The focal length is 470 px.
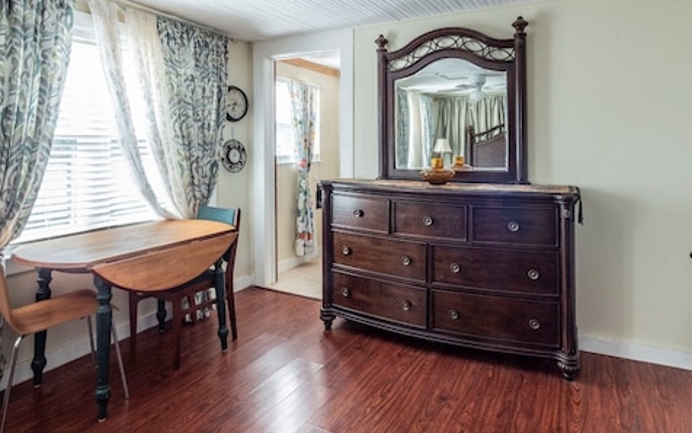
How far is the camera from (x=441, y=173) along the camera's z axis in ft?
9.85

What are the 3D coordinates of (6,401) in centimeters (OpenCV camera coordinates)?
(-147, 80, 210)

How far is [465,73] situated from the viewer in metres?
3.11

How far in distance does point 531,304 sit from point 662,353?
887 mm

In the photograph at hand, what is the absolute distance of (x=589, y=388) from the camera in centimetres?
246

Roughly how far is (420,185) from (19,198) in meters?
2.25

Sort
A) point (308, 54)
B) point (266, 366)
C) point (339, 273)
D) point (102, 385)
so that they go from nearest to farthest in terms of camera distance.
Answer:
point (102, 385), point (266, 366), point (339, 273), point (308, 54)

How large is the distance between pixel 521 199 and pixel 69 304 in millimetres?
2417

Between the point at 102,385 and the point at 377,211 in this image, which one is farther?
the point at 377,211

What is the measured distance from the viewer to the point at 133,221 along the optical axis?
3.28 m

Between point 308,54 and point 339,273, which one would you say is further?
point 308,54

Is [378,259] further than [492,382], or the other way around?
[378,259]

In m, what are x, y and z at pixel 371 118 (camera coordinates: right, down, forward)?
(0.20, -0.75, 3.55)

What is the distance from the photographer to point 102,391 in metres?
2.26

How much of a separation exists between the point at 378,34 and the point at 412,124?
0.74m

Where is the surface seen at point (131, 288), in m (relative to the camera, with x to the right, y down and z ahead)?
(-1.07, 0.36, 2.40)

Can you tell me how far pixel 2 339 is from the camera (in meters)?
2.53

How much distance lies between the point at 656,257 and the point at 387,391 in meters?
1.75

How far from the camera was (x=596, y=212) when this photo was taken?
9.27 ft

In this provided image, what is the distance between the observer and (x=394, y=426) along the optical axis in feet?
7.05

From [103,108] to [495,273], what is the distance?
8.65ft

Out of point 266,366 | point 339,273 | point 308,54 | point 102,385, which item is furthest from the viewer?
point 308,54

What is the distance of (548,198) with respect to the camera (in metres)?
2.47
